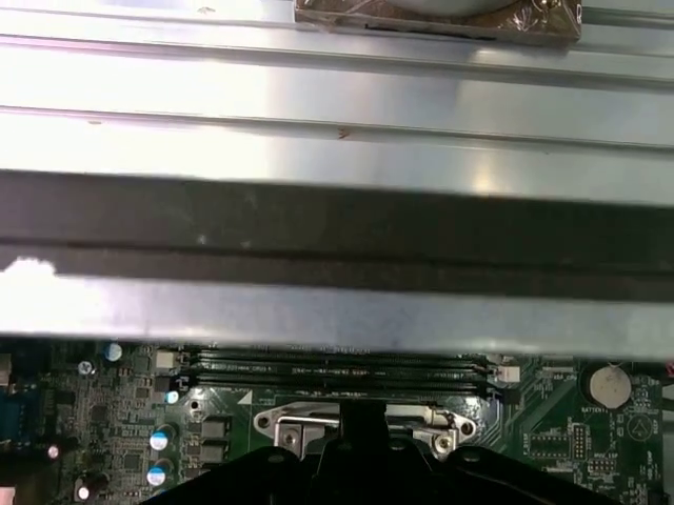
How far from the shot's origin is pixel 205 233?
0.153ft

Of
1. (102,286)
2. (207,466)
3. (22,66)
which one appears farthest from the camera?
(22,66)

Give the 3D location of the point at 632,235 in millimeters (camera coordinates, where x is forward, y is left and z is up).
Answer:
(49, -35, 3)

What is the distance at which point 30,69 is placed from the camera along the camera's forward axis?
0.225 m

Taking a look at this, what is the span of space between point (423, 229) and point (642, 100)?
10.68 inches

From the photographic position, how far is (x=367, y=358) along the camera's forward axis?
0.193 m

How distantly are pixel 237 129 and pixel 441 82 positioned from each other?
118mm

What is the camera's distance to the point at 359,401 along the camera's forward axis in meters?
0.193

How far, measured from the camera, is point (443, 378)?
0.635ft

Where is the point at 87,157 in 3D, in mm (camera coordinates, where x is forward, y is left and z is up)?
(225, 134, 54)

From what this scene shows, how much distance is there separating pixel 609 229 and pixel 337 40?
0.723 feet

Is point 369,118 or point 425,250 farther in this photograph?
point 369,118

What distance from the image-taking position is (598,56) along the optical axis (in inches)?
9.41

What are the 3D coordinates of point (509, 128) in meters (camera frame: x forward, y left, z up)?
(0.236, -0.099, 0.073)

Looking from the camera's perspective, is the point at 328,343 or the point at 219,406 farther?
the point at 219,406

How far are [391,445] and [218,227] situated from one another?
0.089 meters

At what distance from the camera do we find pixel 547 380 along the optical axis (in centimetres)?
19.7

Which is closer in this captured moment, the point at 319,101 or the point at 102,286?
the point at 102,286

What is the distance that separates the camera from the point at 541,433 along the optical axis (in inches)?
7.69

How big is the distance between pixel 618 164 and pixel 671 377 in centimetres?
11.8

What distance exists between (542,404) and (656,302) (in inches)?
6.74

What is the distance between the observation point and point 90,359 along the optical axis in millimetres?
189

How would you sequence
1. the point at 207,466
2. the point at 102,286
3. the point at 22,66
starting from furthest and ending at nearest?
the point at 22,66
the point at 207,466
the point at 102,286
